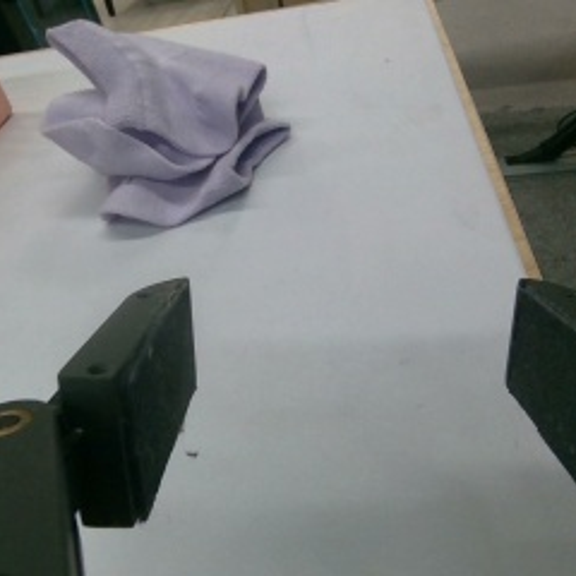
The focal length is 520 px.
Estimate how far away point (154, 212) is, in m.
0.219
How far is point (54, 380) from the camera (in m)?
0.166
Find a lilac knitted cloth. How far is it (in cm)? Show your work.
Pixel: (169, 128)
Edge pixels: (48, 108), (263, 158)
Size in pixels = sqrt((263 - 48)^2 + (158 - 108)^2) = 221 px
Real size: about 9.7 cm
Depth = focal length * real size / size in pixels = 520 * 9.7 / 221 = 22.8 cm
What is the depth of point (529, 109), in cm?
151.5
